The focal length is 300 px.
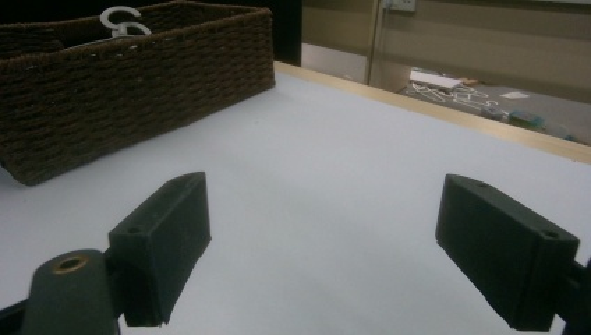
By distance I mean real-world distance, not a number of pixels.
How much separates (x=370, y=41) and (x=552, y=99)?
1338mm

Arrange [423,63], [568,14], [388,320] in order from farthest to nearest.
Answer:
1. [423,63]
2. [568,14]
3. [388,320]

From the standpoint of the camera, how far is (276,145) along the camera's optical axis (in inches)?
15.00

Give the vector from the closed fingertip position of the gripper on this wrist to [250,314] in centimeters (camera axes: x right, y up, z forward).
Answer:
(-3.9, -9.3, 9.3)

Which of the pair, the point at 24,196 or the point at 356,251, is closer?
the point at 356,251

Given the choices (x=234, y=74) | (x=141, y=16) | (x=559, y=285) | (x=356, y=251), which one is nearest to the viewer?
(x=559, y=285)

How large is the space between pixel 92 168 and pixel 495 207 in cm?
39.2

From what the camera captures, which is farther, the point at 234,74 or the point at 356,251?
the point at 234,74

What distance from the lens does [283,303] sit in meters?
0.21

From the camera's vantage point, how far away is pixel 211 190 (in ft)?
1.03

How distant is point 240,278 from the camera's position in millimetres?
228

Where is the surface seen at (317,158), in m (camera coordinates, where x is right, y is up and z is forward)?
(0.026, 0.010, 0.357)

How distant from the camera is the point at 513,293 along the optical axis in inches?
2.78

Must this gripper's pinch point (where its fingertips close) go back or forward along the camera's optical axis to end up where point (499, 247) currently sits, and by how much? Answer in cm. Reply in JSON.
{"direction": "back", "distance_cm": 3.7}

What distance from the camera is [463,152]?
0.36 metres

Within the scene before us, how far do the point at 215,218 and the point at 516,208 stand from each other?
0.24 meters

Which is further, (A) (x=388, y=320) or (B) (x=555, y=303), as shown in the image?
(A) (x=388, y=320)

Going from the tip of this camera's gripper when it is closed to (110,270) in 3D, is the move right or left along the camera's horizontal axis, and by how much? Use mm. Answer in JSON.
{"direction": "left", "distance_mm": 50}

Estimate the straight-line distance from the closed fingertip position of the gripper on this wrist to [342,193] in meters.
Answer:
0.20

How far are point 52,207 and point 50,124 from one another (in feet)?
0.29

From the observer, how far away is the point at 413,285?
0.22 metres

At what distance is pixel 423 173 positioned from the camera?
1.079 ft

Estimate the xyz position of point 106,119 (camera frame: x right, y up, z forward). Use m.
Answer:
(-0.220, 0.056, 0.352)

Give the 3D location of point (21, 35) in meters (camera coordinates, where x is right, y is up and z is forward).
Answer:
(-0.421, 0.203, 0.465)

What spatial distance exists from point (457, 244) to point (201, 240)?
0.255 ft

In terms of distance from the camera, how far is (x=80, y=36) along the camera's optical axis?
20.22 inches

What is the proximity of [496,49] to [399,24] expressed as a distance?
0.50 m
